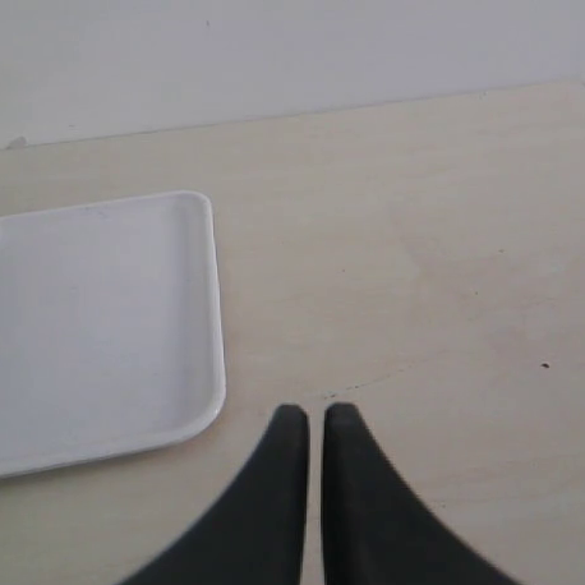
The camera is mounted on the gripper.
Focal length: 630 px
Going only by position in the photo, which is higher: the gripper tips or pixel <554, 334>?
pixel <554, 334>

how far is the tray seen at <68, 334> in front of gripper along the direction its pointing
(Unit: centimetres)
approx. 26.1 centimeters

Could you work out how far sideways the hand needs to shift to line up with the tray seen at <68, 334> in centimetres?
left: 15.6 centimeters

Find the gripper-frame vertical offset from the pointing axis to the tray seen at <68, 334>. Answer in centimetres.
down: 9.6 centimeters

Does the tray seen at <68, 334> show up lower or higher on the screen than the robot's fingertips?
higher

